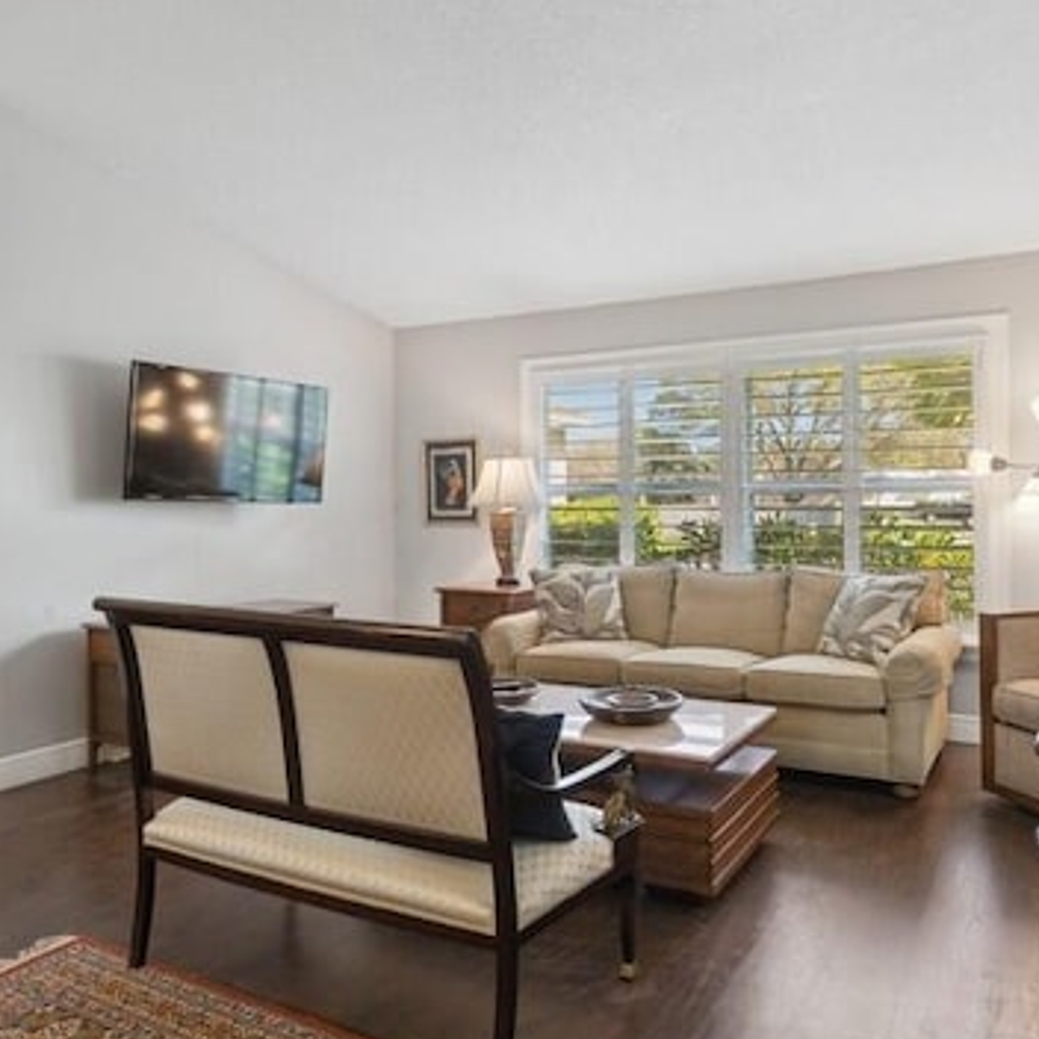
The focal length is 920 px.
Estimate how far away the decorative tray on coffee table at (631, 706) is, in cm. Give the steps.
Edge pixels: (580, 704), (682, 704)
True size ≈ 35.9 cm
Size in pixels = 682 - 580 = 102 px
Distance from the camera = focal length * true size / size in pixels = 920 * 35.9 / 102 = 323.8 cm
